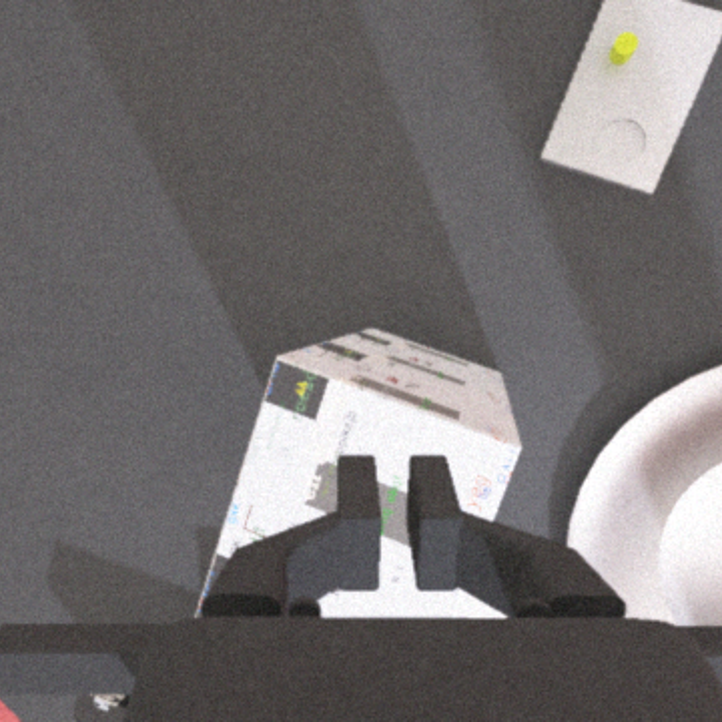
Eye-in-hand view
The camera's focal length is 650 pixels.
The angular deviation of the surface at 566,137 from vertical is 90°.
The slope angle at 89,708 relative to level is 0°.
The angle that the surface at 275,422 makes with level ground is 0°.
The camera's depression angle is 78°.
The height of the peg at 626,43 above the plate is 1.5 centimetres.
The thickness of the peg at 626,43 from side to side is 1.1 centimetres.
